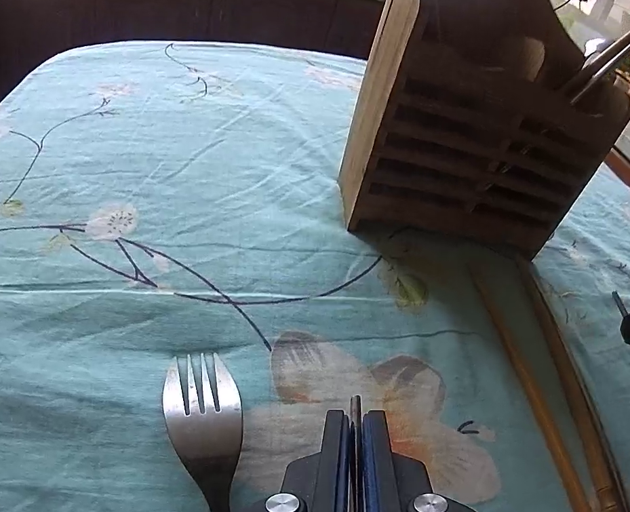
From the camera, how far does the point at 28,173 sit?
23.0cm

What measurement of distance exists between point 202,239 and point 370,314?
3.74 inches

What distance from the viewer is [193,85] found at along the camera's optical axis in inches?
14.23

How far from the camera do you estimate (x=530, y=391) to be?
18.1 cm

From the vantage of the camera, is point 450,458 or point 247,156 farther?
point 247,156

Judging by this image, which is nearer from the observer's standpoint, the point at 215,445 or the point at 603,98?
the point at 215,445

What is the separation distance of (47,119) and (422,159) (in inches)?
11.72

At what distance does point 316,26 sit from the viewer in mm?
1114

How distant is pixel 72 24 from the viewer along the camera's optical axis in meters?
0.953

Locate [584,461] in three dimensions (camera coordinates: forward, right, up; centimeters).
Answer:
(15.6, 13.3, -9.8)

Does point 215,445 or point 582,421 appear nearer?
point 215,445

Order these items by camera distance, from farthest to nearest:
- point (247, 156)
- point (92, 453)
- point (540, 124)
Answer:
point (247, 156), point (540, 124), point (92, 453)

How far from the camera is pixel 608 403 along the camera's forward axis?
0.614ft

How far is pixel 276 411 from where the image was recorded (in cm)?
15.3

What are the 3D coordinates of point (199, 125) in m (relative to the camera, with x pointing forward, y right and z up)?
(0.302, -0.089, 0.101)

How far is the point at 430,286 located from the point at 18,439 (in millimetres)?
213

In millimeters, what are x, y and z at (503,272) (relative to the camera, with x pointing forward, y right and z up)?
(250, 121, -8)

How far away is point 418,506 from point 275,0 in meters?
1.263

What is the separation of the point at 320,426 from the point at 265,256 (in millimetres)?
94

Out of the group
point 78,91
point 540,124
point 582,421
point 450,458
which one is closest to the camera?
point 450,458

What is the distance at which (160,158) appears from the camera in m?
0.262

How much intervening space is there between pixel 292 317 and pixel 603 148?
0.210m

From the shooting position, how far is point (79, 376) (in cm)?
14.4
